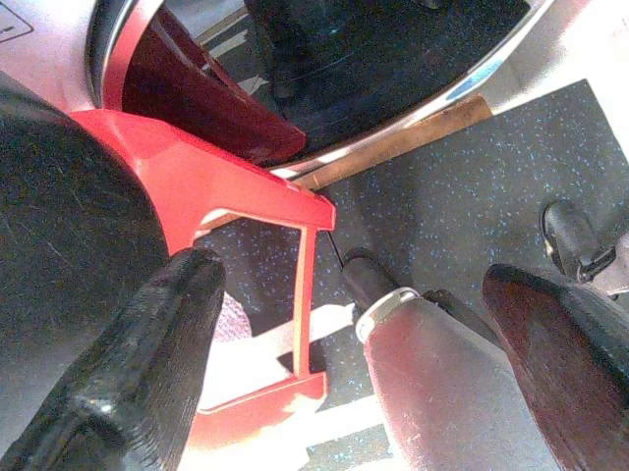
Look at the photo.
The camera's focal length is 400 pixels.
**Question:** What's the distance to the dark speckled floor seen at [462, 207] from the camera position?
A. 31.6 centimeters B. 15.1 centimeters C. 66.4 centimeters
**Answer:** C

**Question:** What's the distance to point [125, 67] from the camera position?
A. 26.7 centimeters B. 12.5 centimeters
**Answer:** A

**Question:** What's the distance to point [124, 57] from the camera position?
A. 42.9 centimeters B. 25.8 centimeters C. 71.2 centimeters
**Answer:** B

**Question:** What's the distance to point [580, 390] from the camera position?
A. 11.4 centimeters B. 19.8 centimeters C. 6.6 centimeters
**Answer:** C

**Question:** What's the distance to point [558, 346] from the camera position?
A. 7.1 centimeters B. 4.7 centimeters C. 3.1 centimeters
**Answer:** A

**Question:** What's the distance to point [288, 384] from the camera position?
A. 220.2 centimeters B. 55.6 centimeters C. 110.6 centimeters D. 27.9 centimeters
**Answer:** B

